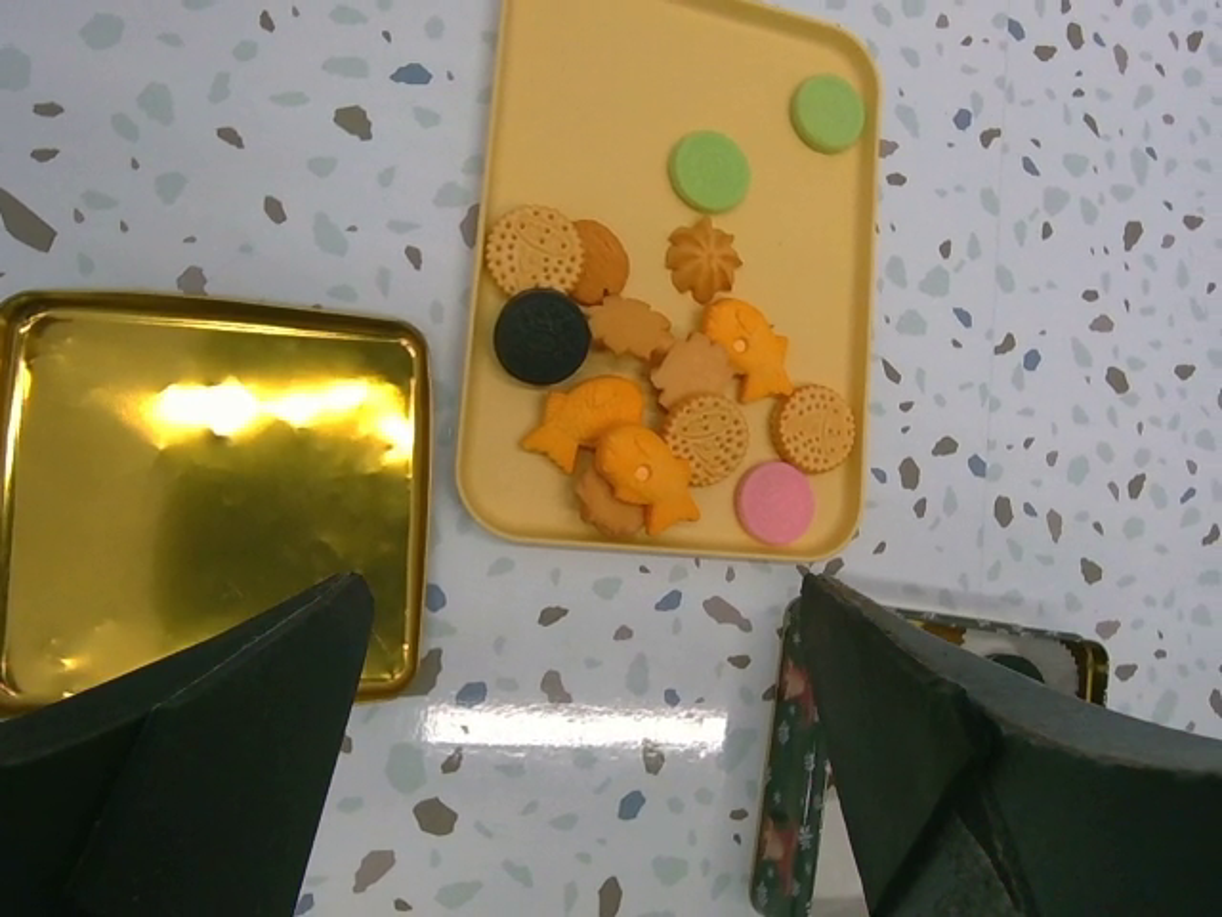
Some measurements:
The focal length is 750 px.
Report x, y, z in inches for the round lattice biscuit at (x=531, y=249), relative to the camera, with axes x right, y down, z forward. (-1.7, -4.1, 14.2)
